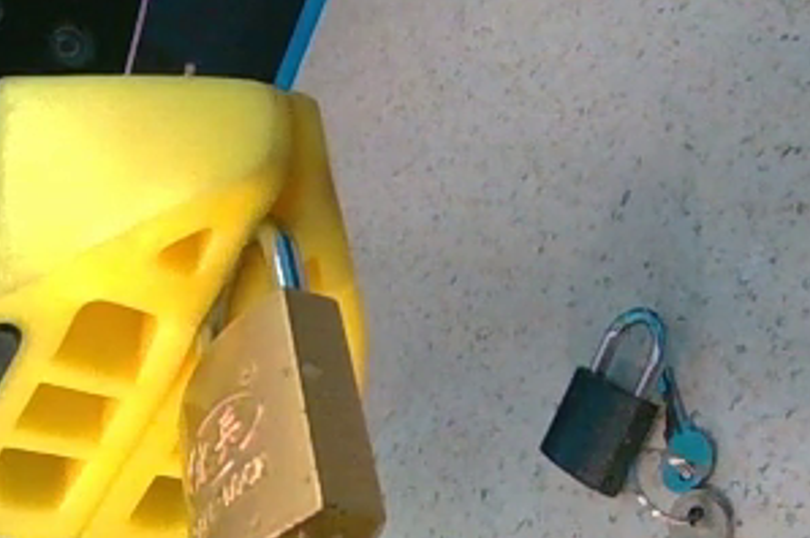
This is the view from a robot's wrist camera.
Q: Is the key @ 705,533 farther from the camera than the brass padlock @ 284,485, or is it the other way around?
A: the key
Q: Actual length of the dark padlock @ 602,419, please.
A: 2.0 inches
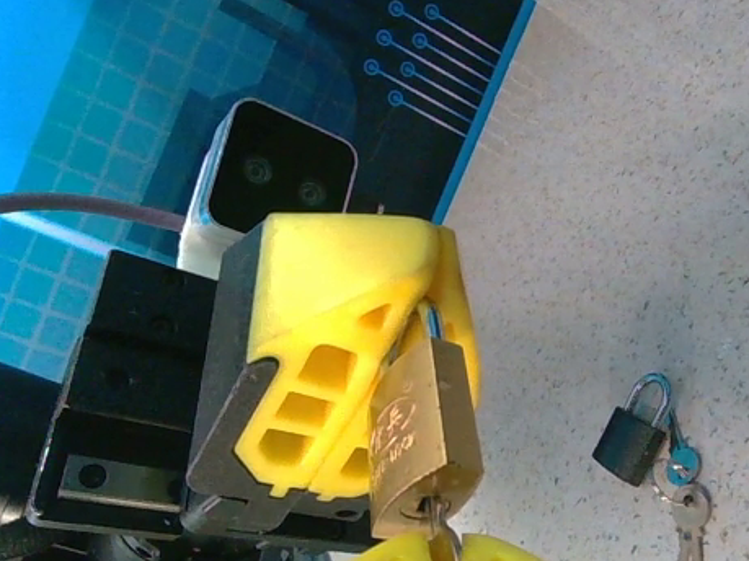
Q: Is the brass padlock @ 426,459 farther from the camera than the small dark padlock @ 629,444, or is it the other way around?
A: the small dark padlock
Q: Actual length of the small dark padlock @ 629,444, please.
A: 2.0 inches
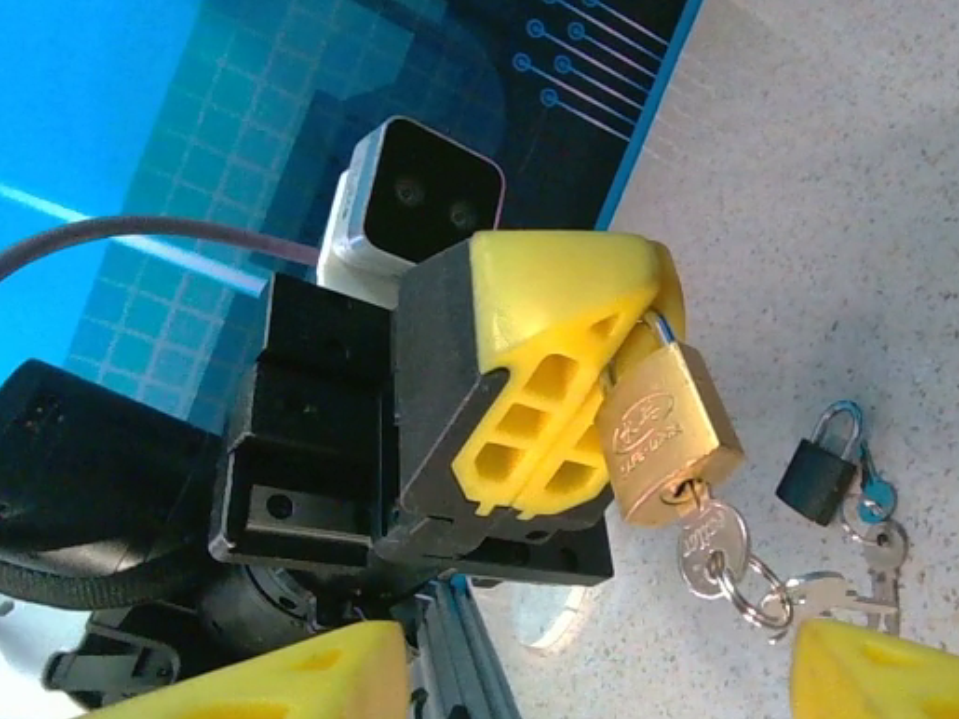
Q: Is the small dark padlock @ 818,477 farther from the camera than the silver key @ 715,528, or is it the other way around?
A: the small dark padlock
